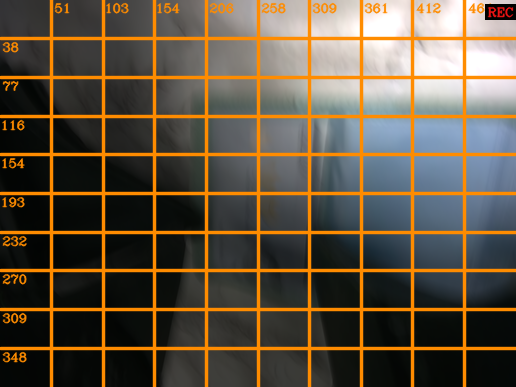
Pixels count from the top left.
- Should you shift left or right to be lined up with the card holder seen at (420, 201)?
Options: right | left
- right
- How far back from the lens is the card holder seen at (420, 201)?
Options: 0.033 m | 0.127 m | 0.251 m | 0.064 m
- 0.127 m
